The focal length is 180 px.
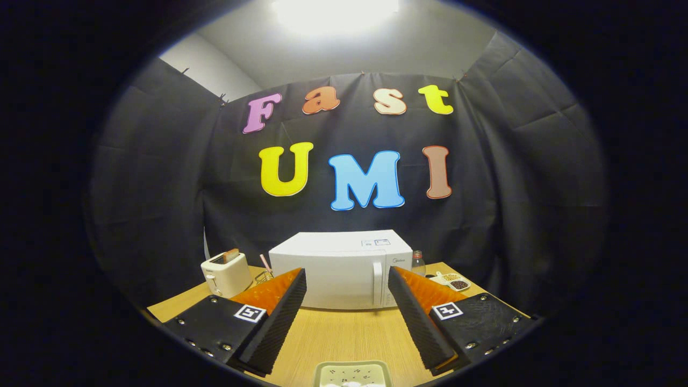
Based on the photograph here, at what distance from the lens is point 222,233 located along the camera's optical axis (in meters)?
0.852

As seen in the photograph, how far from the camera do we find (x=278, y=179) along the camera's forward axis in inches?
34.04

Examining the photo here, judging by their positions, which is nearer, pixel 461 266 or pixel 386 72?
pixel 461 266

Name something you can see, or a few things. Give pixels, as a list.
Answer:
- tabletop [344,333]

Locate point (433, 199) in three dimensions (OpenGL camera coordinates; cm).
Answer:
(40.5, 0.4, -77.6)

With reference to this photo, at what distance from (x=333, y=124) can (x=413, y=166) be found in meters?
0.481

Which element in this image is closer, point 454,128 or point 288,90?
point 454,128

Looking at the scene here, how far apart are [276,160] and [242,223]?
44.7 centimetres

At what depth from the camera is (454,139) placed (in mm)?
766

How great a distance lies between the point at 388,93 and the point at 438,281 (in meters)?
1.109

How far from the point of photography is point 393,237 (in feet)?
1.785

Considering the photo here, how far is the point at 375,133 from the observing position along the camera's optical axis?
2.691 ft

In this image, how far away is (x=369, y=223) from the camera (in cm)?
81.0

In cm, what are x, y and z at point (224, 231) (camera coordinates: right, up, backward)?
(-74.9, -21.3, -85.3)

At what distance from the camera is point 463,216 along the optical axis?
0.745 m

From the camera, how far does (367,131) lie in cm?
82.6

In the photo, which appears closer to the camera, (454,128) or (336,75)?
(454,128)

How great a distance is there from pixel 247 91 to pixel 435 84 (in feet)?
7.316
